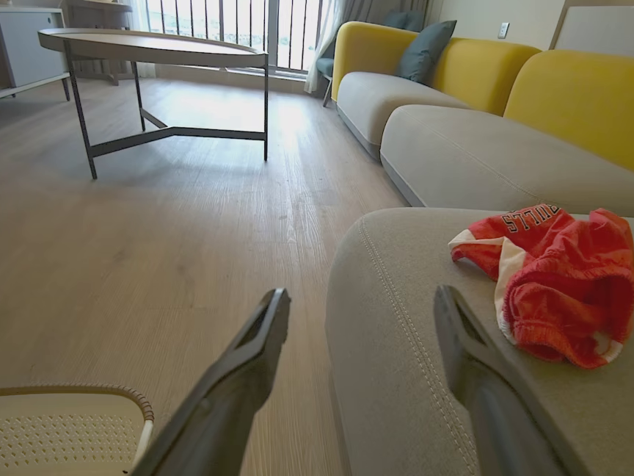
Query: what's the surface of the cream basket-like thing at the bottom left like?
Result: It has a grid of small holes and a braided-looking brown rim.
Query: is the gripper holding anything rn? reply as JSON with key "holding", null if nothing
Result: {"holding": null}
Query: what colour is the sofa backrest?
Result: The sofa backrest is yellow.
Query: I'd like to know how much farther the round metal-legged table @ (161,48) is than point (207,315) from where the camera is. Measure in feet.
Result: 1.1 feet
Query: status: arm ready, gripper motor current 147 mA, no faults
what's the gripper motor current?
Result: 147 mA
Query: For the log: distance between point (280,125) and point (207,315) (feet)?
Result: 5.6 feet
